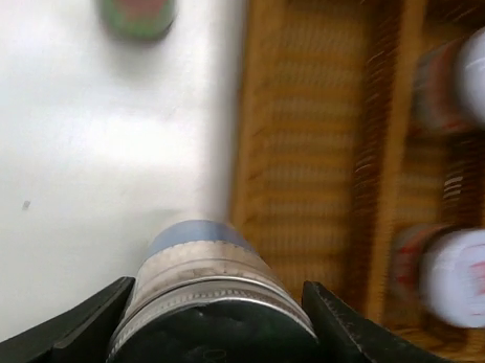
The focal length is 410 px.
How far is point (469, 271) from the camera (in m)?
0.25
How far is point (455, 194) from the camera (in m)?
0.33
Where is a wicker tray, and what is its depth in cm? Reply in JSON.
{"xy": [332, 177], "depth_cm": 32.3}
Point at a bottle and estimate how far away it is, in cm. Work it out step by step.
Pixel: (469, 275)
Edges: (455, 325), (465, 228)
Span in pixels = sqrt((465 - 455)^2 + (325 - 228)^2) = 98 px
True span: about 6.1 cm
Depth = focal length * true span / span in pixels = 410 * 6.1 / 98 = 25.5 cm
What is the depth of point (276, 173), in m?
0.31
